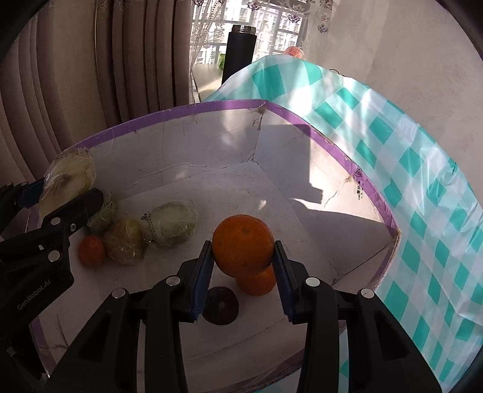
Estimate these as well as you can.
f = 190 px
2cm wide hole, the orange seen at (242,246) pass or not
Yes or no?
no
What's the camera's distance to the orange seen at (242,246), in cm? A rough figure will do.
around 11cm
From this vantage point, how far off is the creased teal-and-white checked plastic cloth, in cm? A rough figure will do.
around 33cm
